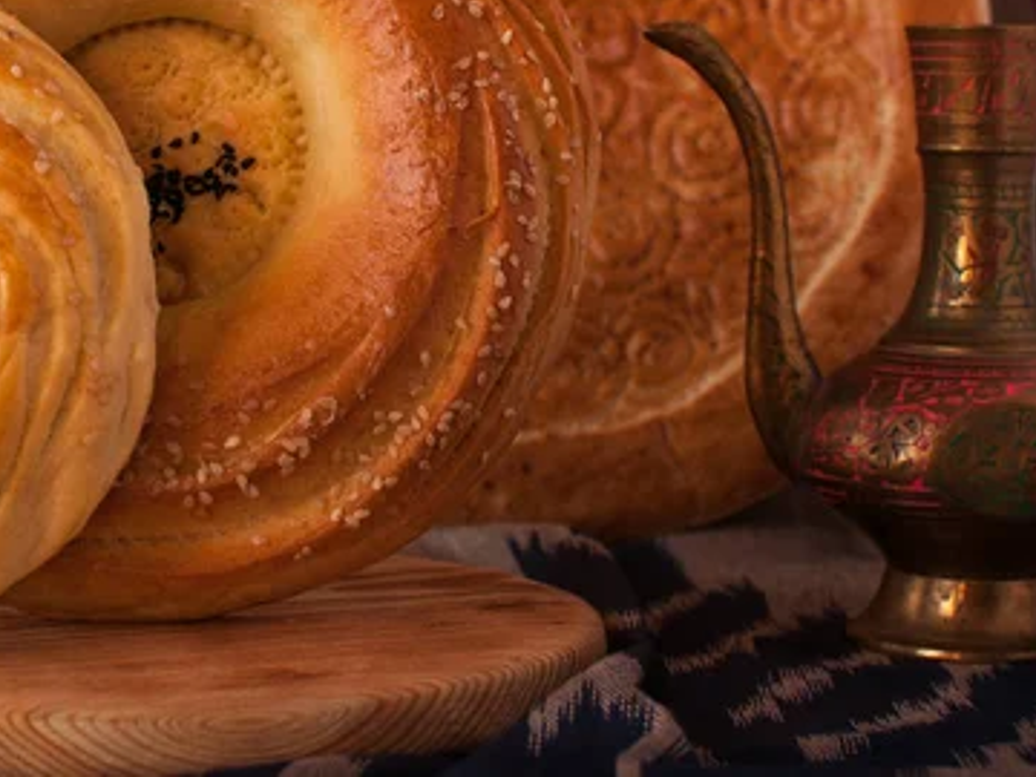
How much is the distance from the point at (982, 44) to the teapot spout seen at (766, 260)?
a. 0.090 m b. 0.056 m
a. 0.090 m
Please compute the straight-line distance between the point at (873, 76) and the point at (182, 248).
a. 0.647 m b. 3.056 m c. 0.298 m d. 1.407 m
c. 0.298 m
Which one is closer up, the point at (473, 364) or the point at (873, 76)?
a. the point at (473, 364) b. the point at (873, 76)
a. the point at (473, 364)
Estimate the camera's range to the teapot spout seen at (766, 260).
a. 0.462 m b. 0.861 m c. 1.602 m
b. 0.861 m
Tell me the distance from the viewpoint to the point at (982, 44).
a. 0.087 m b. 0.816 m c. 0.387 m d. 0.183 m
b. 0.816 m
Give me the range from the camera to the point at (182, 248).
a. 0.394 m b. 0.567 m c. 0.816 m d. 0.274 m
c. 0.816 m
